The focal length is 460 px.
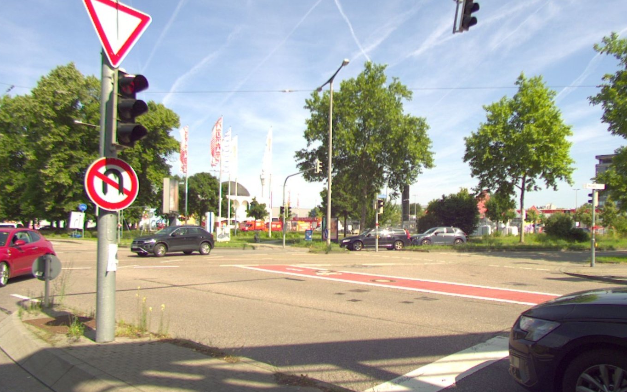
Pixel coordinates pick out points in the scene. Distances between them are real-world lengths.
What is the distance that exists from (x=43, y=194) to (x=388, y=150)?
48.7 metres

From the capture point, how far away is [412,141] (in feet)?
117

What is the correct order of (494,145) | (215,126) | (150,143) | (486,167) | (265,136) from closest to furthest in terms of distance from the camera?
1. (494,145)
2. (486,167)
3. (215,126)
4. (265,136)
5. (150,143)

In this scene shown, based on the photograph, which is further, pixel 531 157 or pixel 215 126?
pixel 215 126

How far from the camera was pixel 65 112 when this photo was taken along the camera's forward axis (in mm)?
60498

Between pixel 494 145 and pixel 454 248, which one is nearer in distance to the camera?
pixel 454 248

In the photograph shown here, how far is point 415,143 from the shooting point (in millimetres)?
35927

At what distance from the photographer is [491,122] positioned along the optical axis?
38.5 metres

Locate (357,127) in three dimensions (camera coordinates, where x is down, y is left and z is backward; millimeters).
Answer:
(-5578, -3793, -38803)

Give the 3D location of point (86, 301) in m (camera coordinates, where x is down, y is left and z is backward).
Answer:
(2.05, 4.49, -9.43)

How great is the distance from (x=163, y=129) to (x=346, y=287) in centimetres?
5551

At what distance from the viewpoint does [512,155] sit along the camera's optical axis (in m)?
36.9

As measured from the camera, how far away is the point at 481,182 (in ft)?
144

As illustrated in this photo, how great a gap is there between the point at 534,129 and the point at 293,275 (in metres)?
28.1

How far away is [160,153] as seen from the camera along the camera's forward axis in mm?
62041

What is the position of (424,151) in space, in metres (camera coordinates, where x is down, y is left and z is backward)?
(-3.52, -9.12, -37.00)

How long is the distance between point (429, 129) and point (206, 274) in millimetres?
25110

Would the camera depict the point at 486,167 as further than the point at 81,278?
Yes

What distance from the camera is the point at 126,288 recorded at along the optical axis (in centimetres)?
1168

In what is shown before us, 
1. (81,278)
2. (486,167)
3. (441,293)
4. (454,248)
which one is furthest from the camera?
(486,167)

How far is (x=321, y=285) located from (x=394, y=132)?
22.2 meters

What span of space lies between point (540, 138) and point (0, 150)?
76141 mm

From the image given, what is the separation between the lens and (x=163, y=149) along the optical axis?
63435mm
